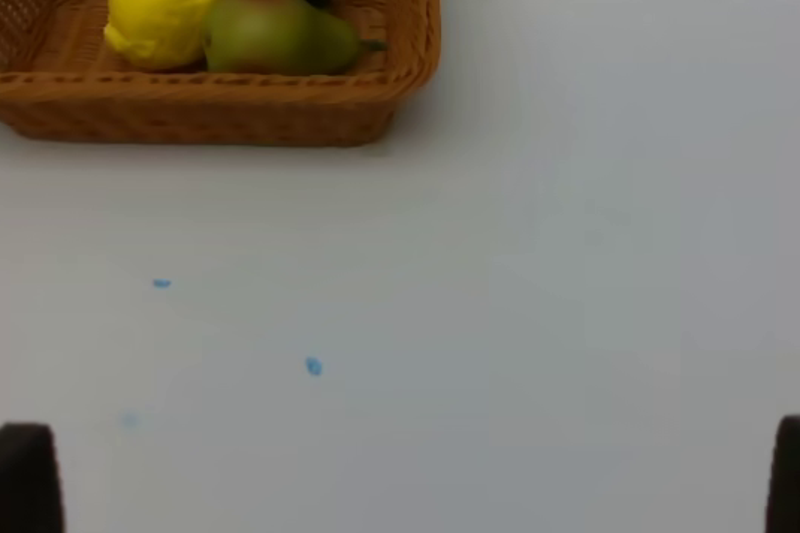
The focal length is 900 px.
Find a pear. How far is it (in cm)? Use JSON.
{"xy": [262, 29], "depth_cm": 50.8}
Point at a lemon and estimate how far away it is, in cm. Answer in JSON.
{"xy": [159, 5], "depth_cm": 53.2}
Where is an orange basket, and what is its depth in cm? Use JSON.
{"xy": [12, 44], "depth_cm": 58.5}
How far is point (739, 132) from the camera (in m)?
0.56
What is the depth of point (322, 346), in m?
0.45
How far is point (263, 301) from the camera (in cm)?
47.0
